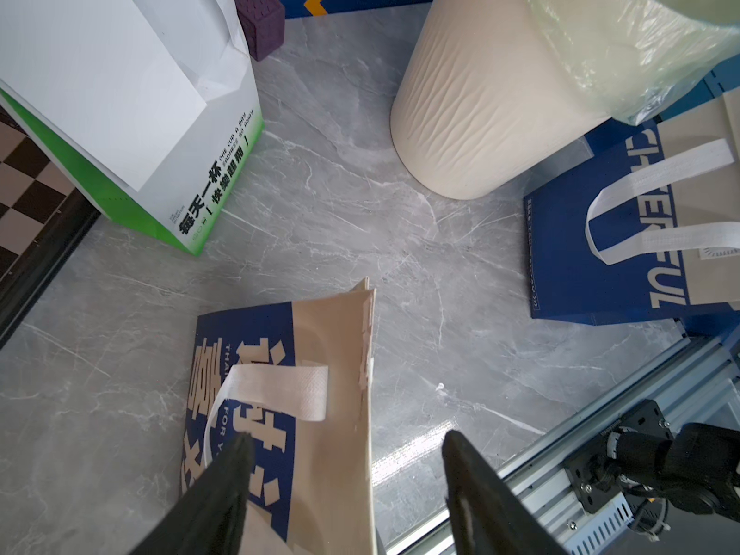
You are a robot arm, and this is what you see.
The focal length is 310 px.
In this image, the depth of the blue-and-beige bag at pixel [252, 336] is roughly 23cm.
As far as I can tell, the surface at [302, 242] is 42cm from the camera.
The surface at [63, 177] sits 32cm from the camera.
In the real scene, the blue-and-beige bag at pixel [252, 336] and the surface at [264, 521] are separated by 11cm, point to point.
